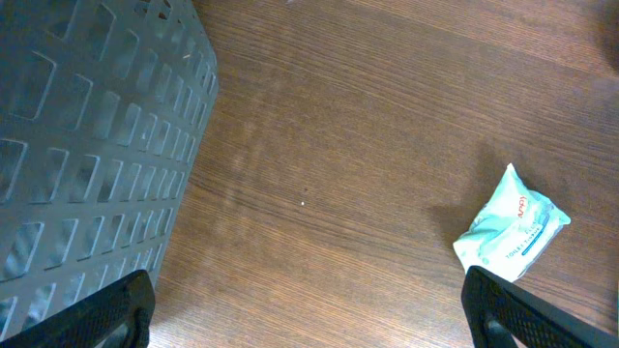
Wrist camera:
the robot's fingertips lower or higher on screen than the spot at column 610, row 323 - higher
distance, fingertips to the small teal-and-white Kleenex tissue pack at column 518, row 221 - 29 centimetres
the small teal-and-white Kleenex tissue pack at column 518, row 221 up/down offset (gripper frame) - down by 10 centimetres
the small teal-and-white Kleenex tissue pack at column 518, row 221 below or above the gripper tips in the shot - above
